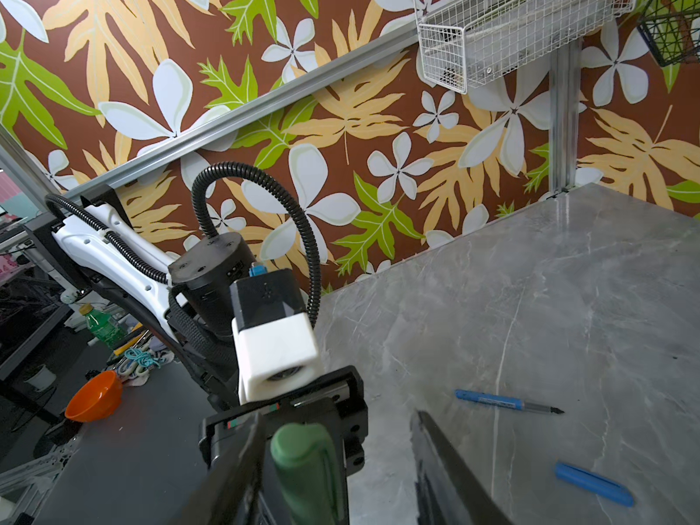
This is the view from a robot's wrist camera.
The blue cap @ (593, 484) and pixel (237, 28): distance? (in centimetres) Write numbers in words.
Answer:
Seventy-four centimetres.
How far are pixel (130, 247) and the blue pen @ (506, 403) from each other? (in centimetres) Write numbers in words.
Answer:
Forty-nine centimetres.
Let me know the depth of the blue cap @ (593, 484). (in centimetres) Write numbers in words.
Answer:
Thirty-one centimetres.
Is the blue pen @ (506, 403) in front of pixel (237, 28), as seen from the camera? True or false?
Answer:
True.
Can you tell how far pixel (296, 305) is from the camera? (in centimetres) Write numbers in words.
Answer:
Thirteen centimetres.
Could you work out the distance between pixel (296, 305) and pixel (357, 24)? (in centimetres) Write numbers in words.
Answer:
Fifty-seven centimetres.
